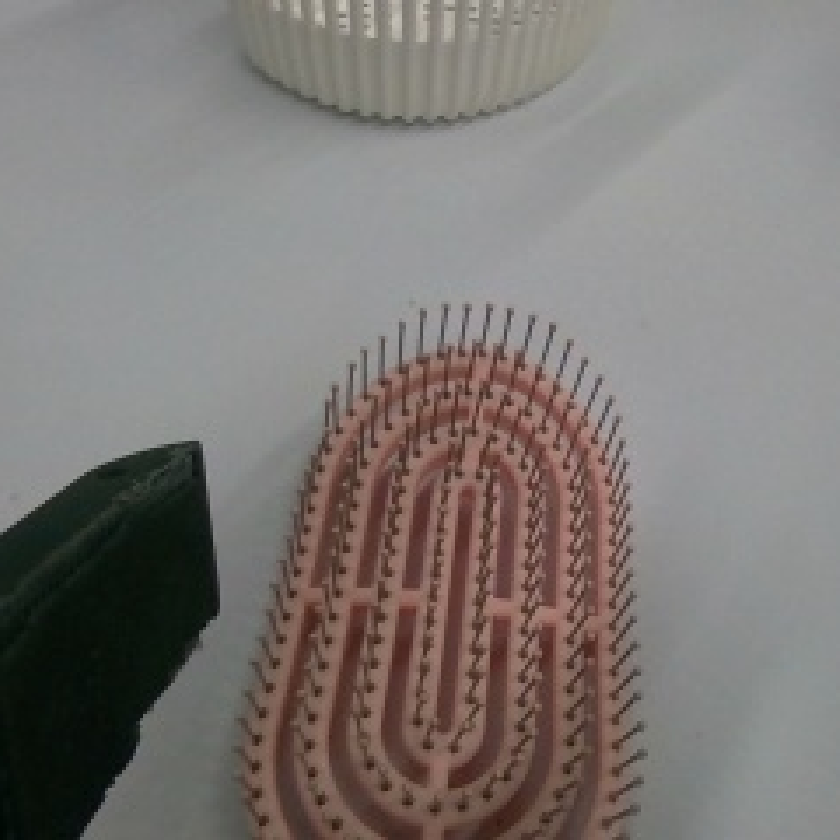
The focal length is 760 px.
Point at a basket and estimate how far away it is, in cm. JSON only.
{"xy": [418, 54], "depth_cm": 23.3}
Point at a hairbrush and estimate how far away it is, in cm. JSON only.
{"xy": [463, 596], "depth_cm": 16.1}
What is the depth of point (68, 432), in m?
0.18
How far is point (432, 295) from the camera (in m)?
0.22
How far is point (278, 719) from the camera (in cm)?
14.5
